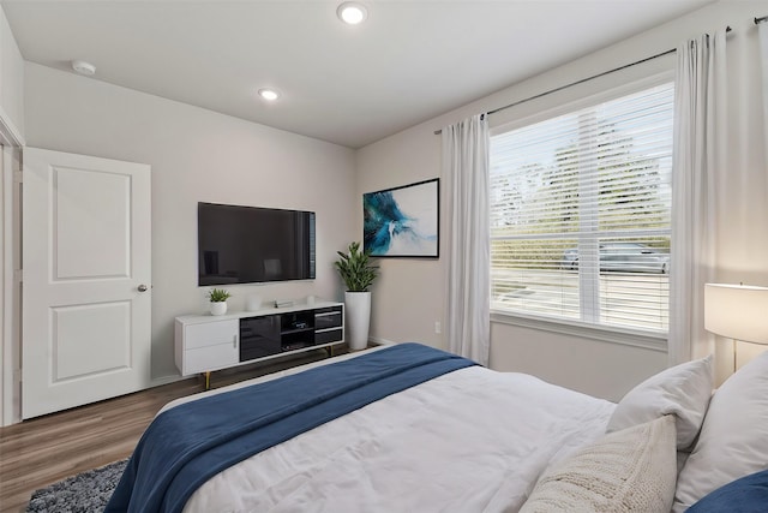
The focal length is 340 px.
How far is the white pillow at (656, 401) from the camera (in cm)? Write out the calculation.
Endpoints: (617, 404), (709, 403)
Physical span ≈ 27.1 cm
Apparent span = √((709 - 617)² + (404 - 403)²) = 92 px
Distance from the camera = focal length · physical span / apparent span = 340 · 27.1 / 92 = 100.2 cm
